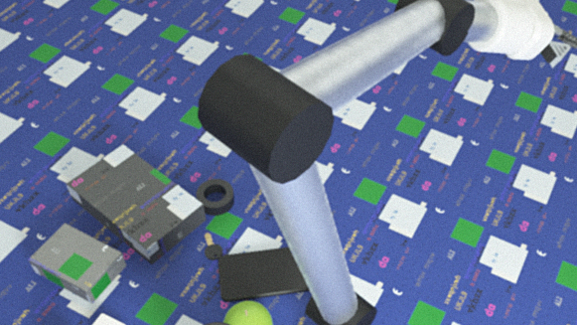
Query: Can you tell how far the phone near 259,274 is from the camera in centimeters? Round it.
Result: 87
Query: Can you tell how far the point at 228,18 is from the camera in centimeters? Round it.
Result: 124
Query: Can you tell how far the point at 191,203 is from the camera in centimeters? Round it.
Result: 91
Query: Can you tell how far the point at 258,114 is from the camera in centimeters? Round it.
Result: 34
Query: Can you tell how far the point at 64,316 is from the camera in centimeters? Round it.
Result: 84
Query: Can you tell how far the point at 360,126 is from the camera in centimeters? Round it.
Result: 106
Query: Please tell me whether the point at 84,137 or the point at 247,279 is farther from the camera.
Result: point at 84,137
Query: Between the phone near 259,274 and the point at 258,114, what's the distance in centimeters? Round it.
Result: 55
